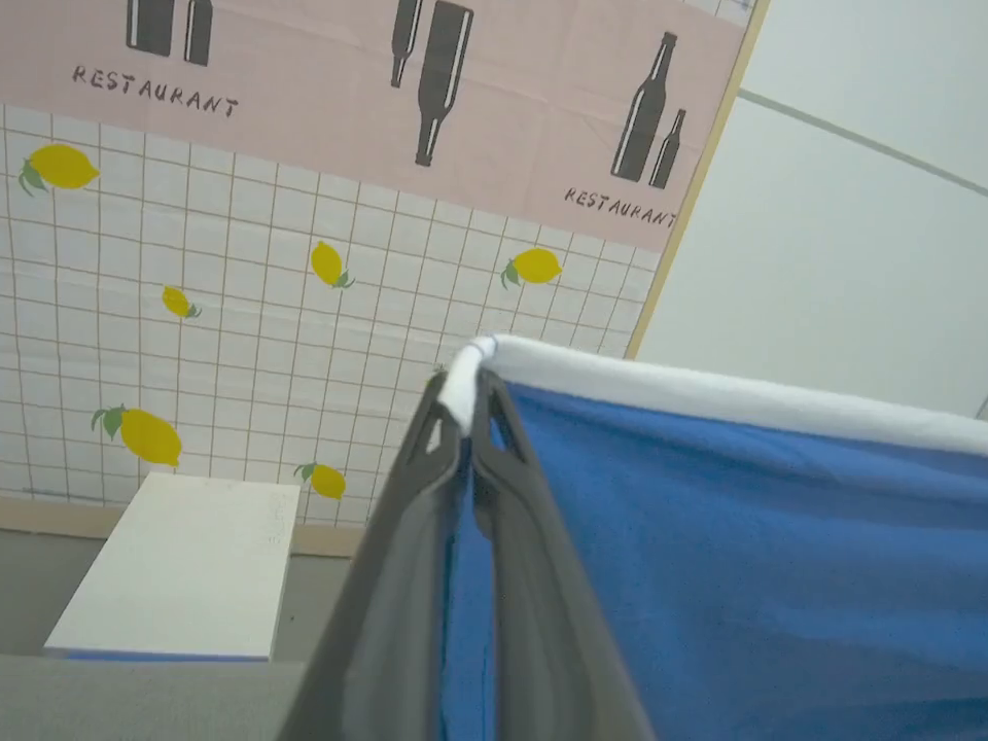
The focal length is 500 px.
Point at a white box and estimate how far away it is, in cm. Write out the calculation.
Location: (187, 565)
Opposite edges: (93, 560), (284, 578)
Size in the image = √((284 − 93)² + (578 − 560)²) = 192 px
Actual size ≈ 22.1 cm
Distance from the camera = focal length × actual size ÷ size in the image = 500 × 22.1 ÷ 192 = 57.6 cm
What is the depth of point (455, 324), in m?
0.714
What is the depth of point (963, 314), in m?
1.112
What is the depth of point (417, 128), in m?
0.607
